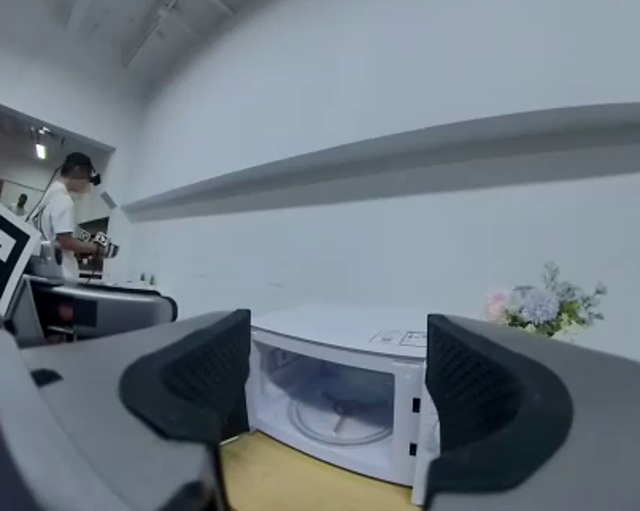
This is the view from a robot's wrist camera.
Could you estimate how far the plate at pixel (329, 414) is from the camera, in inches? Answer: 19.3in
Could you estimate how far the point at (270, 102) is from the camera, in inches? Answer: 37.3in
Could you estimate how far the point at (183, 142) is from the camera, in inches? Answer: 55.5in
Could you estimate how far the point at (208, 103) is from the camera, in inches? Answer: 50.5in
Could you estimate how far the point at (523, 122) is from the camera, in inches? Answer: 18.5in
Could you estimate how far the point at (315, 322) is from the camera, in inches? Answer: 19.0in
